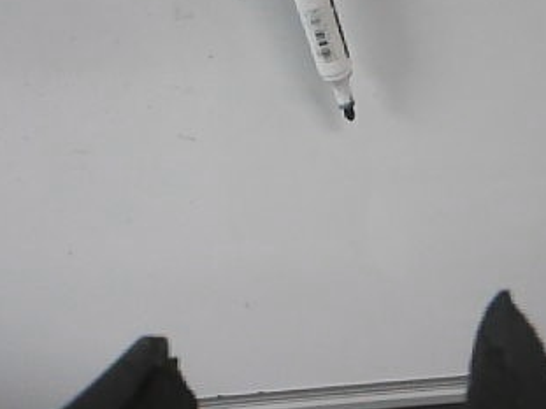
**Question:** Not the pixel distance, the real one: how far is the spot at <14, 278> from the spot at <348, 62> (centimeters)?
**Answer:** The distance is about 19.6 cm.

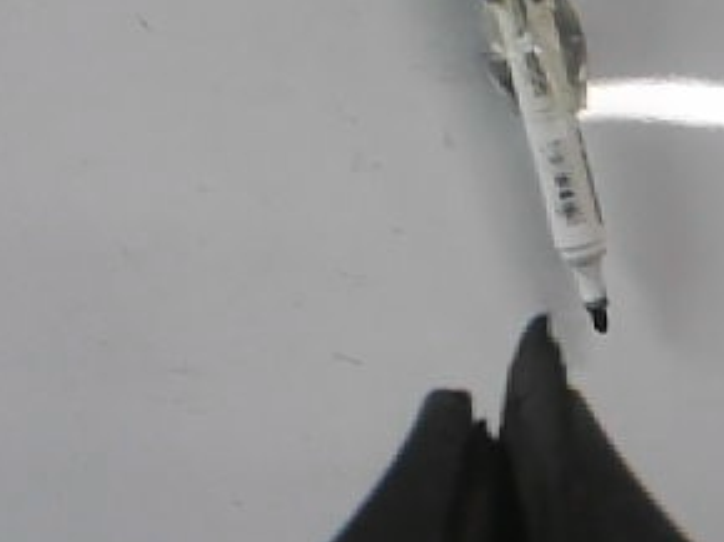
**Question:** Not the pixel distance, the real one: how far is the spot at <171, 248> from the spot at <325, 300> (centimeters)?
**Answer:** The distance is about 4.7 cm.

